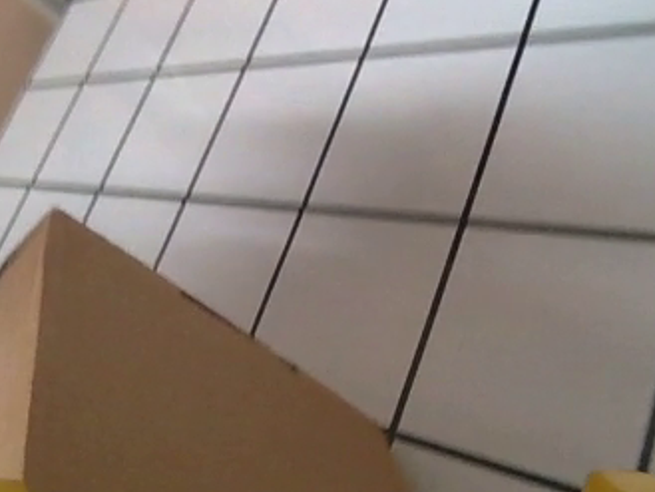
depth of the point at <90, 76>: 65 cm
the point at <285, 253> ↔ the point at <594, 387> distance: 18 cm
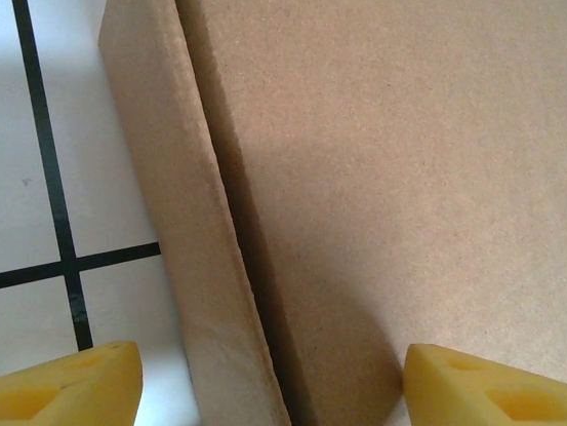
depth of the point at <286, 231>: 9 cm
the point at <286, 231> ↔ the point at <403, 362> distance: 4 cm
